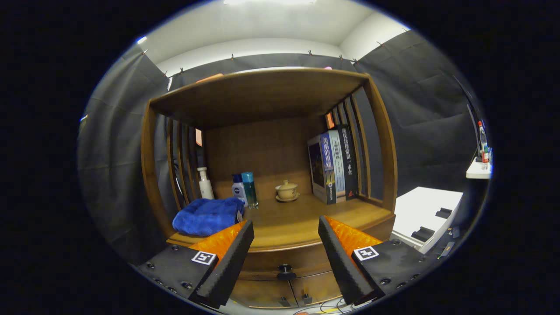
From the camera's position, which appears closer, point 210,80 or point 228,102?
point 210,80

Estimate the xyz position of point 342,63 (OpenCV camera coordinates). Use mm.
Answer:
(603, -1169, 1011)

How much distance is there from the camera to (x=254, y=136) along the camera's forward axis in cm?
60.8

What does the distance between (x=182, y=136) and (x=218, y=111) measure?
175mm

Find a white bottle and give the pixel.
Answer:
[204, 183]

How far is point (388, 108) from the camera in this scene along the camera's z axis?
924 mm

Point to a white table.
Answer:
(426,212)

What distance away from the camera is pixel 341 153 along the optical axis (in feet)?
1.41

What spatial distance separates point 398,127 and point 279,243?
1.34m

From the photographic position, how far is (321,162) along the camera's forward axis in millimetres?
448

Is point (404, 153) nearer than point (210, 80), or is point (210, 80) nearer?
point (210, 80)

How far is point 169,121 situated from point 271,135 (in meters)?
0.42

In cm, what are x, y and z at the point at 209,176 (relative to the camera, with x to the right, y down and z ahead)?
(-34.0, 7.2, 59.4)

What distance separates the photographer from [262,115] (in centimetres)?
52.6

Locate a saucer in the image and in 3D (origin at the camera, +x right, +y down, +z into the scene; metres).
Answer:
(286, 200), at (0.012, 0.159, 0.518)

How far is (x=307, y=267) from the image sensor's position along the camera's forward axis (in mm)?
240

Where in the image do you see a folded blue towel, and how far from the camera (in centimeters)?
(208, 215), 30.3 centimeters

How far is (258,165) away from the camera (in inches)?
23.94

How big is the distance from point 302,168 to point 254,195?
0.807ft

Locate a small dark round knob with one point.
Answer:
(285, 271)

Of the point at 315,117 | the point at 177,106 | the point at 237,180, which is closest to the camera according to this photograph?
the point at 177,106

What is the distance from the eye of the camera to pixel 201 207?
1.179ft
